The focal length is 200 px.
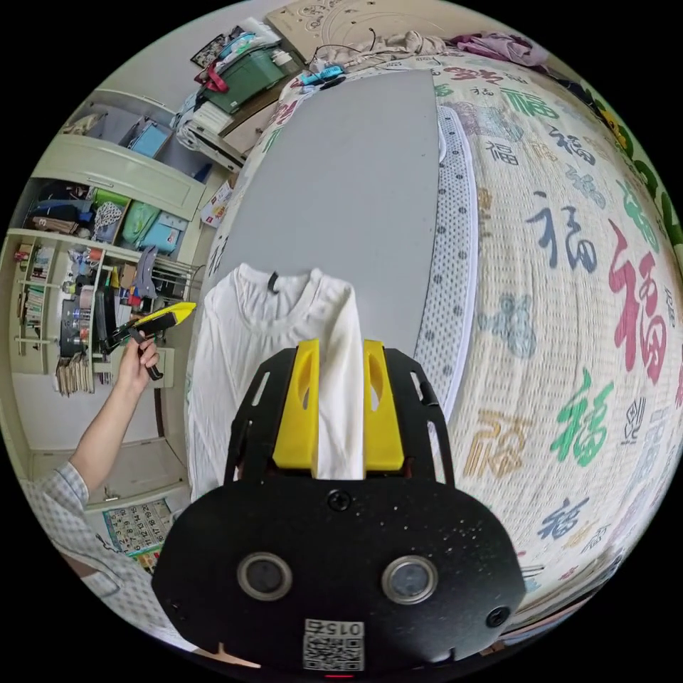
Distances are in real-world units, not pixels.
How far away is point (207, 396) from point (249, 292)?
9.86 inches

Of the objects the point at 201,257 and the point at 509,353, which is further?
the point at 201,257

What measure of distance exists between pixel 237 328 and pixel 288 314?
126mm

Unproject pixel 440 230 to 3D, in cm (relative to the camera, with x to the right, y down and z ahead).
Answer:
(11.6, -13.8, 19.4)

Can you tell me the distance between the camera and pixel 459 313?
186mm

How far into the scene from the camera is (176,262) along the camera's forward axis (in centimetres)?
136.5

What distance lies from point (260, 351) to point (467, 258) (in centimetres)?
30.8

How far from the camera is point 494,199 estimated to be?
163 mm

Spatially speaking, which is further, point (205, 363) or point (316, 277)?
point (205, 363)

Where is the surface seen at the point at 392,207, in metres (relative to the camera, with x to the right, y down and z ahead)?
(0.067, -0.186, 0.221)

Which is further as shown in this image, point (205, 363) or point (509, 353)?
point (205, 363)

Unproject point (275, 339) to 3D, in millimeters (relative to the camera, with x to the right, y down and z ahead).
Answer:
(-97, -13, 283)

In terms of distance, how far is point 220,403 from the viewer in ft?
1.147

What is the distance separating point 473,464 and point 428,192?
335 mm

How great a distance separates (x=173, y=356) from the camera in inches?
64.20

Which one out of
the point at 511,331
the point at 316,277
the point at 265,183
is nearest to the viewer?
the point at 511,331

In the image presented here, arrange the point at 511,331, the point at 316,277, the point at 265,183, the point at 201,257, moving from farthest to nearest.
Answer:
the point at 201,257 → the point at 265,183 → the point at 316,277 → the point at 511,331

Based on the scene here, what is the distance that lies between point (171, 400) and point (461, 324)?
103.56 inches

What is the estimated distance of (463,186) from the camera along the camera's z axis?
17.8 cm

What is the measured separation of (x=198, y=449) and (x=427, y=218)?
0.679m

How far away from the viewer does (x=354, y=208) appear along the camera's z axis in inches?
9.66

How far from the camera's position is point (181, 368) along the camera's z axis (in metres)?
1.589

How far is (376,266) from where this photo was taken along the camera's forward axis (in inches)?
8.92
